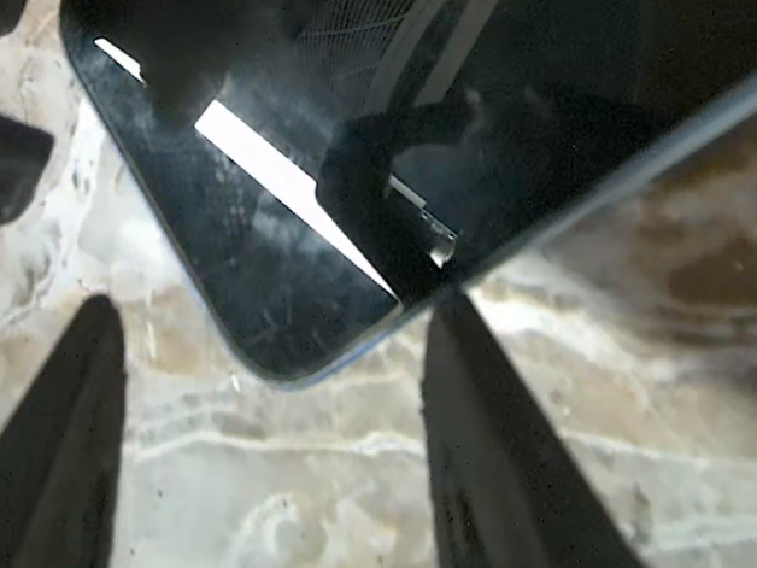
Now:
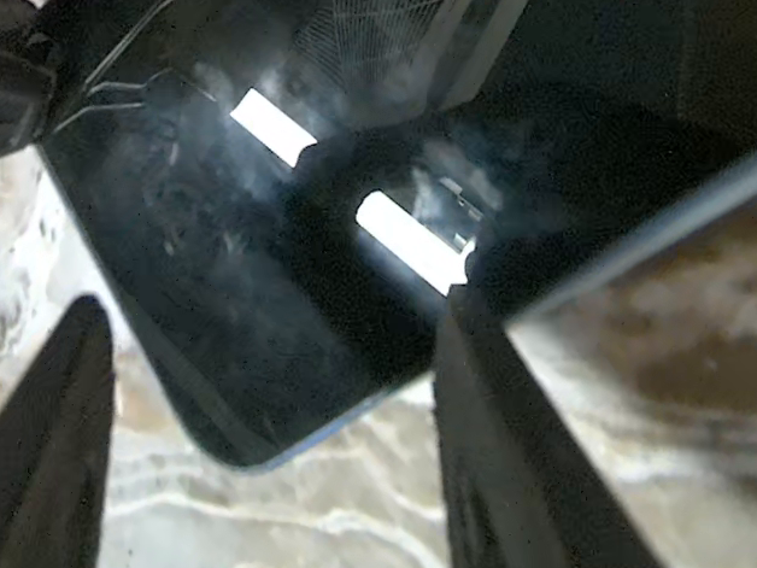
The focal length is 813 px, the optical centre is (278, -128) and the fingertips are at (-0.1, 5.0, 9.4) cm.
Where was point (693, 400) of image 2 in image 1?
[721, 300]
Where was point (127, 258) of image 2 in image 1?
[174, 191]
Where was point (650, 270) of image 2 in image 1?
[679, 181]
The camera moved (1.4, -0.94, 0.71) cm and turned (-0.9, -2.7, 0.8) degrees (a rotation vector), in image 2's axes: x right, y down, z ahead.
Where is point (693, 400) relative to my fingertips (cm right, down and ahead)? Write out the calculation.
Same point in image 1: (721, 300)
Lens distortion: small
Corrected for the turn = (721, 300) rotated by (0.9, 2.7, -0.8) degrees = (774, 289)
Parallax in y = 289 - 400 = -111 px
Pixels from centre = 289 - (-128) = 417 px
Depth = (focal length * move down - pixels from centre * move ahead) / parallax = (813 * (-0.94) - 417 * 0.71) / (-111) = (-764.22 - 296.07) / (-111) = -1060.29 / (-111) = 9.6 cm
Right of the camera: about 4.9 cm
Down from the camera: about 5.8 cm
Offset = (right, down, depth) - fingertips = (4.9, 5.8, 9.6) - (-0.1, 5.0, 9.4) = (5.0, 0.8, 0.2) cm
Would the fingertips close on that exact spot? maybe
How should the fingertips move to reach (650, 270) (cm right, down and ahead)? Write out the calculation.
Same point in image 1: (679, 181)
Lens distortion: small
Corrected for the turn = (679, 181) rotated by (0.9, 2.7, -0.8) degrees = (730, 168)
Parallax in y = 168 - 270 = -102 px
Pixels from centre = 168 - (-128) = 296 px
Depth = (focal length * move down - pixels from centre * move ahead) / parallax = (813 * (-0.94) - 296 * 0.71) / (-102) = (-764.22 - 210.16) / (-102) = -974.38 / (-102) = 9.6 cm
Right of the camera: about 4.4 cm
Down from the camera: about 4.4 cm
Offset = (right, down, depth) - fingertips = (4.4, 4.4, 9.6) - (-0.1, 5.0, 9.4) = (4.5, -0.6, 0.2) cm
Would the fingertips close on that exact spot? maybe
